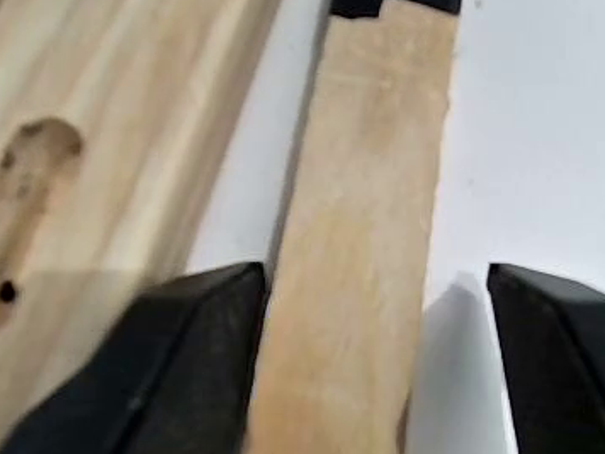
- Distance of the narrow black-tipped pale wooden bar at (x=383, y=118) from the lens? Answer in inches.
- 4.1 inches
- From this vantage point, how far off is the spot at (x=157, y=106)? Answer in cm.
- 10.7 centimeters
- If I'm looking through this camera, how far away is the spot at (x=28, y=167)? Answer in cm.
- 10.3 centimeters
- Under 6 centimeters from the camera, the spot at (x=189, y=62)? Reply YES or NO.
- NO
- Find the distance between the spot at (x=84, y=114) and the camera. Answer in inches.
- 4.2 inches
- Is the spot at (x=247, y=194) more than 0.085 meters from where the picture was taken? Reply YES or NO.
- YES
